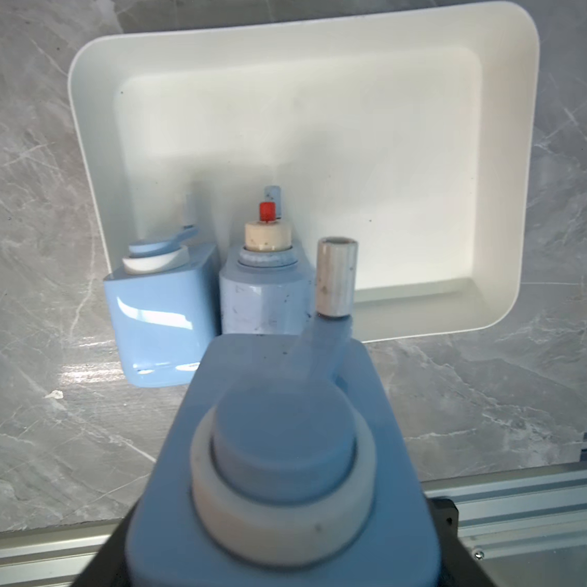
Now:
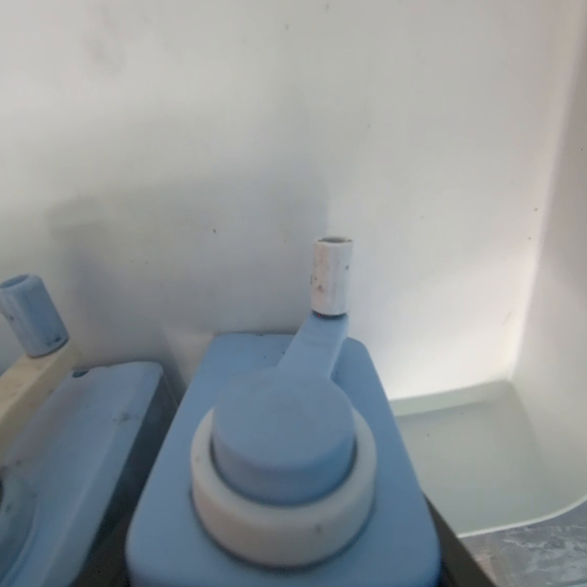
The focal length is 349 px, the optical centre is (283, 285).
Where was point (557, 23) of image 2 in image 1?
[469, 100]
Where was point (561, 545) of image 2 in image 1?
[523, 425]
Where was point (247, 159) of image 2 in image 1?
[345, 146]
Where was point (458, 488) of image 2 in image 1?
[443, 318]
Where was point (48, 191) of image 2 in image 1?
[264, 154]
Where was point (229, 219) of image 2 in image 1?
[335, 171]
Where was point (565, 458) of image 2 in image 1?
[496, 299]
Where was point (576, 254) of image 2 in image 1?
[488, 193]
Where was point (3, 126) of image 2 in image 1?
[254, 127]
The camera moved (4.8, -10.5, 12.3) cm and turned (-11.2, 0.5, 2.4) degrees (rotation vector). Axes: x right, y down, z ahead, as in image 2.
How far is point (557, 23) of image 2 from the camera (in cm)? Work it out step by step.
Match in image 1: (469, 100)
Lens distortion: small, but non-square pixels can throw off triangulation
Depth: about 9.5 cm
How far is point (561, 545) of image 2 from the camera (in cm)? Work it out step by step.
Match in image 1: (523, 425)
Lens distortion: small, but non-square pixels can throw off triangulation
Depth: about 22.0 cm
